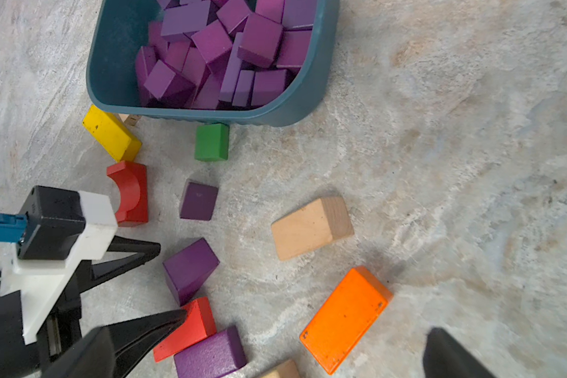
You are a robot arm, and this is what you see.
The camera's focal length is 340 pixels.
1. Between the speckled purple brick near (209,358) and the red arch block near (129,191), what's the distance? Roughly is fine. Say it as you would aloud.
eighteen centimetres
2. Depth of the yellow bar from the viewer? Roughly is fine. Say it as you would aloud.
thirty-nine centimetres
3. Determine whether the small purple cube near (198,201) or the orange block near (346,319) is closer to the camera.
the orange block
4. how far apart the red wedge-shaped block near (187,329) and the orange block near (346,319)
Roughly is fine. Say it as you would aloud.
fifteen centimetres
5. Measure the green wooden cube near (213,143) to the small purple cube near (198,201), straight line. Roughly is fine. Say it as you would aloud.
five centimetres
